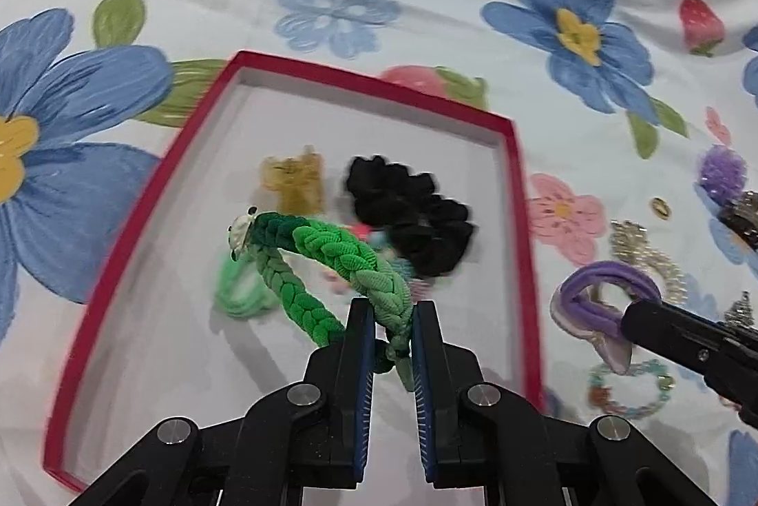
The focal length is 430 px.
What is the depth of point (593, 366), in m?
0.231
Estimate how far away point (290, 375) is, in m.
0.186
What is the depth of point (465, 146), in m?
0.317
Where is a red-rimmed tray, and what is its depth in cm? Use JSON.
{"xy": [155, 351], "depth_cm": 17.0}
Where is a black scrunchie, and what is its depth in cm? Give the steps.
Pixel: (427, 227)
Edge pixels: (355, 158), (460, 258)
Apparent span = √((460 - 355)² + (258 - 158)²) = 145 px
True span ≈ 8.5 cm
Depth = focal length · true span / apparent span = 430 · 8.5 / 145 = 25.2 cm
